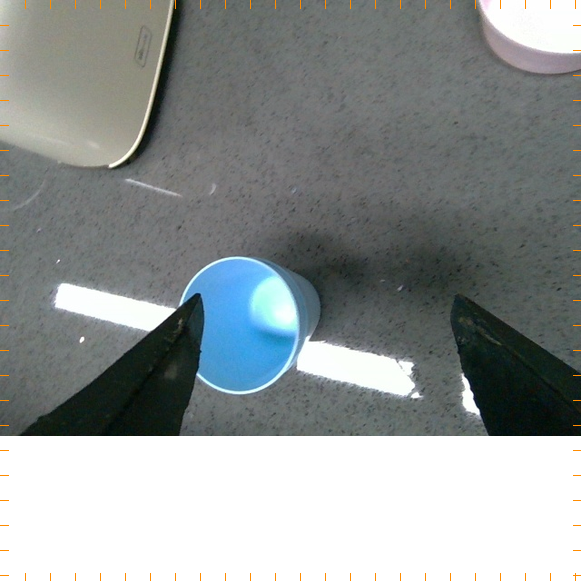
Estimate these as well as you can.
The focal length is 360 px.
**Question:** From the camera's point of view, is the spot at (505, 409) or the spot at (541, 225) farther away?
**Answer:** spot at (541, 225)

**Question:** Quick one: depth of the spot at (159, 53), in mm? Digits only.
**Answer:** 384

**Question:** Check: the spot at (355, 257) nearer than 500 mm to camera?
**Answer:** yes

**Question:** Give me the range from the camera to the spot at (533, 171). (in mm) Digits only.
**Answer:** 264

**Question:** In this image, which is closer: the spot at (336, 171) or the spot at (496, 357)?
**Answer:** spot at (496, 357)

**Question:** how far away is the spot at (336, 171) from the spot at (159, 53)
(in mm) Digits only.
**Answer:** 238

